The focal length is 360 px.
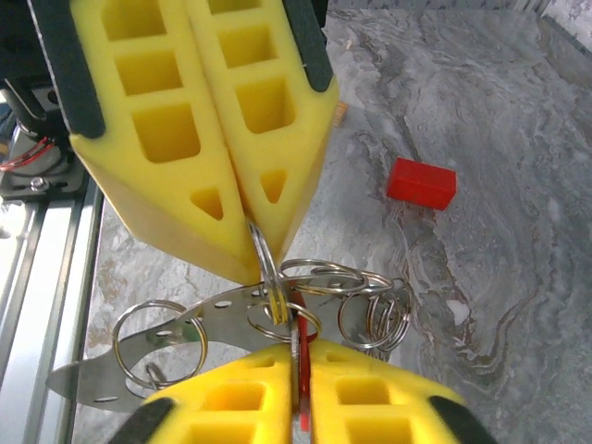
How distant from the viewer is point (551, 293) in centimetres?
31.9

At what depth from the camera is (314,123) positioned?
72 millimetres

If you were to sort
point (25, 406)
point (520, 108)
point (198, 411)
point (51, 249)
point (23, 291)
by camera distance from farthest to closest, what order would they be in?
point (520, 108) → point (51, 249) → point (23, 291) → point (25, 406) → point (198, 411)

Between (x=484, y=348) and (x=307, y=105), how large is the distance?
0.939 ft

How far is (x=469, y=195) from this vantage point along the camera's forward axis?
379 mm

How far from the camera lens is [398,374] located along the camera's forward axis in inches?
2.82

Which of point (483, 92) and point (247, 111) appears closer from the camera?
point (247, 111)

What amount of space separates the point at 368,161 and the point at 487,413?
0.252 meters

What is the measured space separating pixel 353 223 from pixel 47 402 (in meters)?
0.271

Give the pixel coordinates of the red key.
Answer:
(304, 377)

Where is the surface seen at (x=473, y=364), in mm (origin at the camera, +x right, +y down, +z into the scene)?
(135, 110, 276)

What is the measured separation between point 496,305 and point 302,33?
0.309 metres

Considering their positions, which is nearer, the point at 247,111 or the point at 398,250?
the point at 247,111

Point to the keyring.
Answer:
(277, 305)

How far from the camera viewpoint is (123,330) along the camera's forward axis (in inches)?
10.51

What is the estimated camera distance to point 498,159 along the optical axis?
0.416 m

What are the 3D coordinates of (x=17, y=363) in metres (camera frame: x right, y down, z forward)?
(-0.194, 0.098, 0.248)

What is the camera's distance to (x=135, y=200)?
64 mm

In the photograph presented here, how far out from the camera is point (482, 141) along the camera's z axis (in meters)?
0.431
